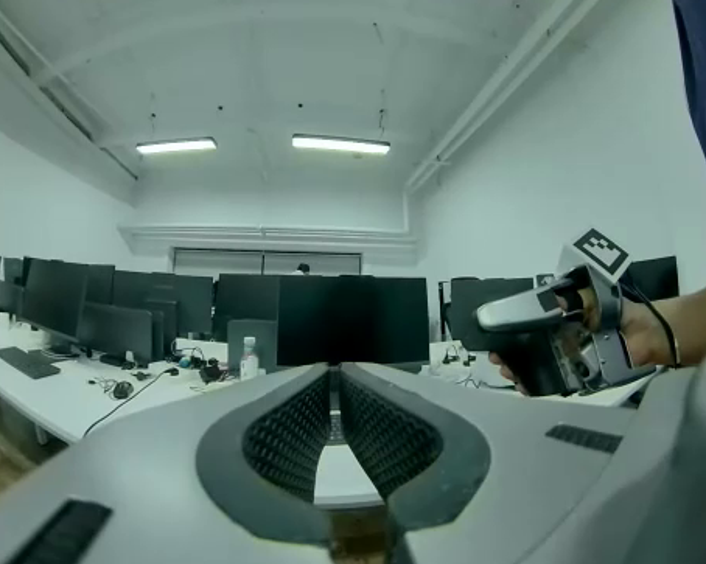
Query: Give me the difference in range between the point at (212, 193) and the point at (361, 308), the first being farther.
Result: 241 cm
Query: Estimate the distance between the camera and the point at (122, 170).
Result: 255 cm
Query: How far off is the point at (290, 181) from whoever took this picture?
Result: 344 cm
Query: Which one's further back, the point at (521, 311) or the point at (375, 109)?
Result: the point at (375, 109)
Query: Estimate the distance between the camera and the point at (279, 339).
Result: 74 cm
